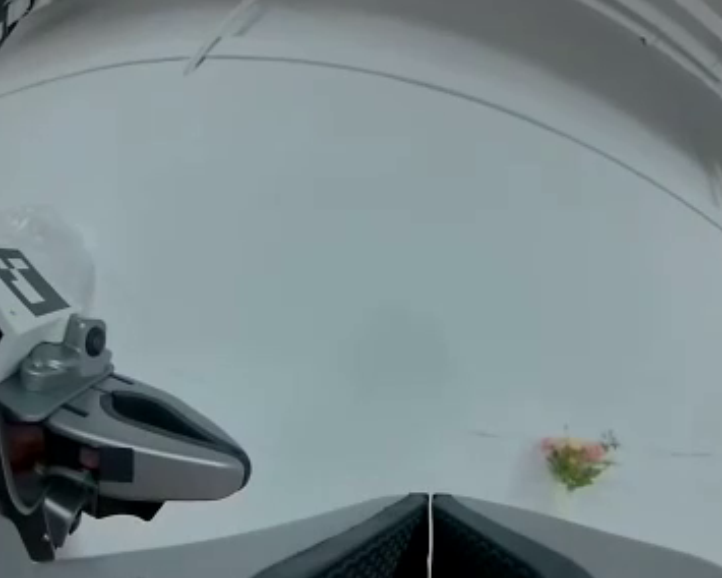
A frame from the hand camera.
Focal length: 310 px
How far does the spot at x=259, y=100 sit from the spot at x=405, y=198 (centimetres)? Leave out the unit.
63.7

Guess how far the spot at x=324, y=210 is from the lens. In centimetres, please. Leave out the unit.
85.9

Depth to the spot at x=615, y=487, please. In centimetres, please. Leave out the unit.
56.2

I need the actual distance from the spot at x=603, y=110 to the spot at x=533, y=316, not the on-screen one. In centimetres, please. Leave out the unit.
112.8

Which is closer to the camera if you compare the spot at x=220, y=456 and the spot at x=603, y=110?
spot at x=220, y=456

